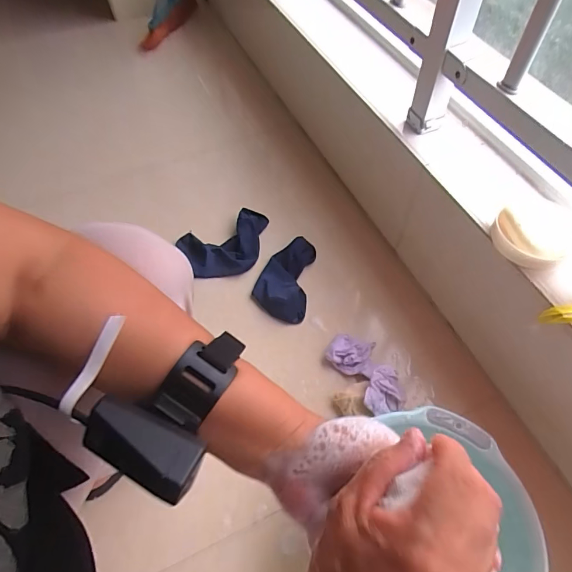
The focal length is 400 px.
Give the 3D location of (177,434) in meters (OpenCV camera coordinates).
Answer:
(-0.063, 0.087, 0.235)

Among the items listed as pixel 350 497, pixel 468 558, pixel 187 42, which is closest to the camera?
pixel 468 558

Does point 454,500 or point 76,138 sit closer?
point 454,500

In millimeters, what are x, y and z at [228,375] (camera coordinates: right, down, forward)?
(-37, 58, 261)

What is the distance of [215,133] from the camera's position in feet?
5.196

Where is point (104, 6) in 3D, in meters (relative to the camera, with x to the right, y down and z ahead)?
(-0.684, -1.053, 1.499)

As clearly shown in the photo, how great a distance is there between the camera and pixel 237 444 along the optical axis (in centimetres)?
26.1

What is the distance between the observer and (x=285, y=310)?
0.727m

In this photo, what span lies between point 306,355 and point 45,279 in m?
0.506

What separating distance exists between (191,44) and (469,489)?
5.322ft

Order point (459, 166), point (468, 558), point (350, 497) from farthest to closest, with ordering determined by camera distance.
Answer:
1. point (459, 166)
2. point (350, 497)
3. point (468, 558)

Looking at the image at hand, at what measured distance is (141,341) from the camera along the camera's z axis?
256mm

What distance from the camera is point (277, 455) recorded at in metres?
0.257

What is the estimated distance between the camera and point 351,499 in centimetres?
22.4

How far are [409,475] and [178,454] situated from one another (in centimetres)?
12.9

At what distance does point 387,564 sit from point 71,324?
225mm

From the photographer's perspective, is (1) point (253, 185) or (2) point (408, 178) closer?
(2) point (408, 178)

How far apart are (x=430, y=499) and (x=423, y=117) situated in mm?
603

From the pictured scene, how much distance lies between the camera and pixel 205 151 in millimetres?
1072

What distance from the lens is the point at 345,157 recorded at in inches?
36.81

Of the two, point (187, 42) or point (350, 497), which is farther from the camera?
point (187, 42)

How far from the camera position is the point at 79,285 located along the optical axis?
0.843 feet

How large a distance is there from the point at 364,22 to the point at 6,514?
1.030m
